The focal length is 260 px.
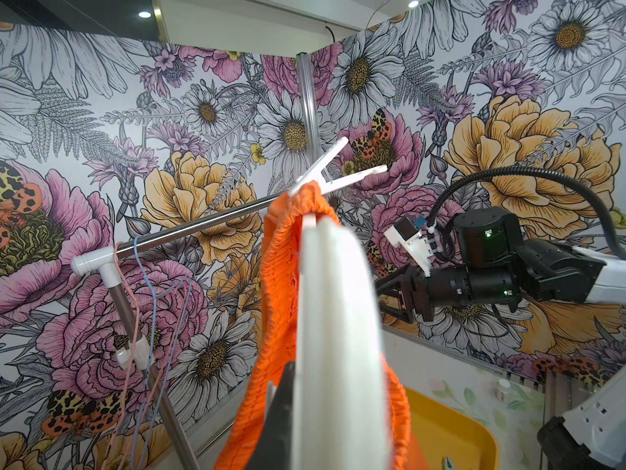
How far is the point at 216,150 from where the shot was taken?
29.41 inches

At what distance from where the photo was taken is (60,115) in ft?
1.642

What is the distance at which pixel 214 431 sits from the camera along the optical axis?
738mm

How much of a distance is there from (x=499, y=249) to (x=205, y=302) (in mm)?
715

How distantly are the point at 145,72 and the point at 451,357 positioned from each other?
1.111 m

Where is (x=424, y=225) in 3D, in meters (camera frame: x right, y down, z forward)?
(0.186, -0.016, 0.441)

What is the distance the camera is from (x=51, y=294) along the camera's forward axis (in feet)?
1.702

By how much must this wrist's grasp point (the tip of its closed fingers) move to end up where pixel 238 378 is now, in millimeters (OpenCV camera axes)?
(-246, 395, 782)

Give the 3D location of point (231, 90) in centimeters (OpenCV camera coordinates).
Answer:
(-23.8, -39.7, 75.7)

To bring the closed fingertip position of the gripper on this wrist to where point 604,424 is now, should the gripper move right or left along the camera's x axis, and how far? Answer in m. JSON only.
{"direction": "right", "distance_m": 0.462}

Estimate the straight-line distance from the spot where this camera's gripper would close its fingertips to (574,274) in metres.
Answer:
0.402

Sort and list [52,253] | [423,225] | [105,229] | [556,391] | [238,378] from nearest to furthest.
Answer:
1. [423,225]
2. [52,253]
3. [105,229]
4. [556,391]
5. [238,378]

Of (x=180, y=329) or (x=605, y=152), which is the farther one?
(x=180, y=329)

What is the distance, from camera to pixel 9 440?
49.6 cm

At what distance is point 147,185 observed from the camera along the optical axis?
627mm

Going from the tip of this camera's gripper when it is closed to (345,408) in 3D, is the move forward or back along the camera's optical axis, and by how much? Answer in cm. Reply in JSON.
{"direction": "back", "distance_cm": 2.6}

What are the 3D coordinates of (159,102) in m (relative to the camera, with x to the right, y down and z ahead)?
(-0.373, -0.300, 0.625)

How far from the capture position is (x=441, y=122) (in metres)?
0.718

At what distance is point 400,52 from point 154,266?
84.5 centimetres

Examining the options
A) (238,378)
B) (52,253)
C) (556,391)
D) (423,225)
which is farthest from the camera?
(238,378)

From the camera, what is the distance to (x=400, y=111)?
777mm

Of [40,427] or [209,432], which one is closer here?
[40,427]

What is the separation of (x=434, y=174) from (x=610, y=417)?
56.8 centimetres

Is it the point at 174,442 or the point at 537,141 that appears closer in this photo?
the point at 174,442

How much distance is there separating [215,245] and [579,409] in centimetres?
84.0

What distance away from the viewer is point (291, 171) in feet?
3.165

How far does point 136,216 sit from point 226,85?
0.418 meters
